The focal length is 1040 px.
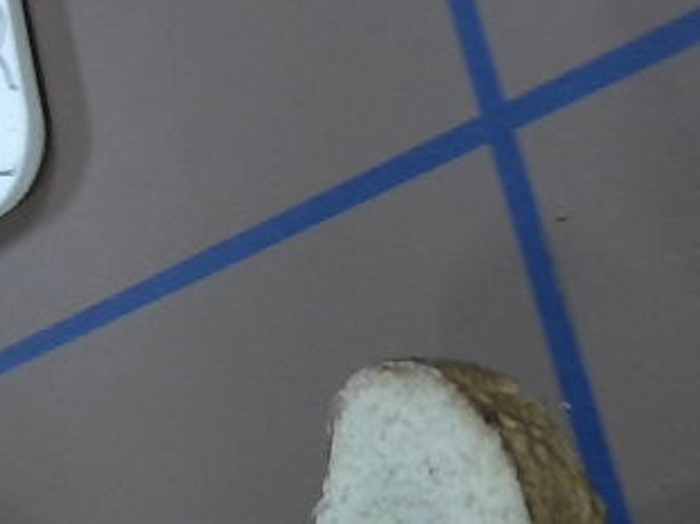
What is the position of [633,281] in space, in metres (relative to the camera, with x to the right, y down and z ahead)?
(0.084, 0.006, 0.305)

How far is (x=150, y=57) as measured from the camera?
1.437 ft

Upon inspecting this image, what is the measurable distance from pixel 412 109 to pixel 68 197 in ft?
0.569

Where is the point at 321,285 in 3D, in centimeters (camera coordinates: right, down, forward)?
(-1.0, 0.8, 37.3)

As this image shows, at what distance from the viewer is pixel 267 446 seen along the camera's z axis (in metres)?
0.378

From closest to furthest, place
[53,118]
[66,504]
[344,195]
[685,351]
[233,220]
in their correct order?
1. [685,351]
2. [344,195]
3. [233,220]
4. [66,504]
5. [53,118]

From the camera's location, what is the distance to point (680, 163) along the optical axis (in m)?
0.300

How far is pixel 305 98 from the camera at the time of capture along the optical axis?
38.7cm

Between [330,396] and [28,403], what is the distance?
0.159 metres

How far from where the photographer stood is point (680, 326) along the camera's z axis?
294 mm

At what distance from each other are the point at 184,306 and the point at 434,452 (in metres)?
0.235

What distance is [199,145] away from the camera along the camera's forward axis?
416 mm

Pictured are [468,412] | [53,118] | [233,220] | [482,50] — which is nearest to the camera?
[468,412]

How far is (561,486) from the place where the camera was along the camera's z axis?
6.97 inches

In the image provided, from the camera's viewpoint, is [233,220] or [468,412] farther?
[233,220]

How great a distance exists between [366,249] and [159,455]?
0.119 m

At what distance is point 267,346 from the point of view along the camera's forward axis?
38.4 centimetres

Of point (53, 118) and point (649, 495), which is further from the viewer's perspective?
point (53, 118)

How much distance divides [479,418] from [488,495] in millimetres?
14

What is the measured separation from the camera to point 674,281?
0.975 ft

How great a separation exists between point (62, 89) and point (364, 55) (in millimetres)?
161

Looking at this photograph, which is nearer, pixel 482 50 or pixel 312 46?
pixel 482 50

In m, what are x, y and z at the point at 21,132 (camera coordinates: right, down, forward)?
(-0.143, -0.057, 0.471)
